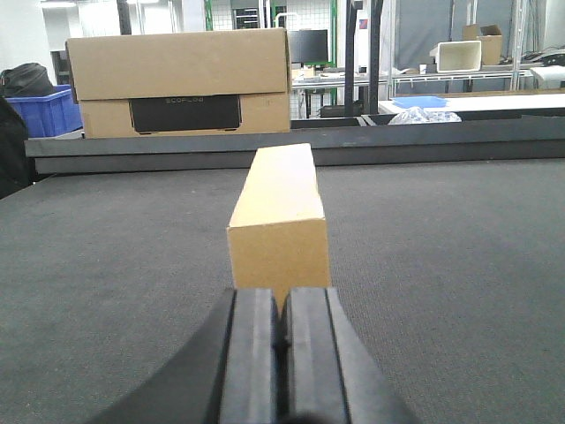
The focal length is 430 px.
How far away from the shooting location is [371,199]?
2.459 ft

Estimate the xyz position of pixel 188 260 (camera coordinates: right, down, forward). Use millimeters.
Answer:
(-105, 85, 557)

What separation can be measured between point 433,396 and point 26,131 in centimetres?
143.3

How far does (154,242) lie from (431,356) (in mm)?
398

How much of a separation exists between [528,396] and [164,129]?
88.9 cm

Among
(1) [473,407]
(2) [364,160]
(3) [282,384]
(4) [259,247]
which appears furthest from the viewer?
(2) [364,160]

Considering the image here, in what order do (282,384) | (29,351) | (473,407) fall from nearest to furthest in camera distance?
(282,384) → (473,407) → (29,351)

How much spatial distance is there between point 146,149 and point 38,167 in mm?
267

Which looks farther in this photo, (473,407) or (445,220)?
(445,220)

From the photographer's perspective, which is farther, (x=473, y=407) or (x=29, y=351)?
(x=29, y=351)

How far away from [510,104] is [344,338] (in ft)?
8.021

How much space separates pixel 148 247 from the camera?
1.978ft

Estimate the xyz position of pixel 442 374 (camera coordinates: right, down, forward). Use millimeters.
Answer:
(134, 140, 342)

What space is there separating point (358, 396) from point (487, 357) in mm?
340

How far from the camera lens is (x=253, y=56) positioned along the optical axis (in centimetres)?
95.9

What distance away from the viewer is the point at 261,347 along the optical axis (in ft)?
0.283

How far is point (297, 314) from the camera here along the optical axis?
0.317 ft

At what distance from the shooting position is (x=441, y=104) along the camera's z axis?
2225 mm

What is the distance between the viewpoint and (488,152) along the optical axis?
0.953 meters

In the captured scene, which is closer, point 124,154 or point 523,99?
point 124,154

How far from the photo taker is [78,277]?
0.527m

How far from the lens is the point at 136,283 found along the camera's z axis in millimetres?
506

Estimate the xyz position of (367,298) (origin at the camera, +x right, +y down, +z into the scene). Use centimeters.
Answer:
(10.0, 10.8, 45.2)
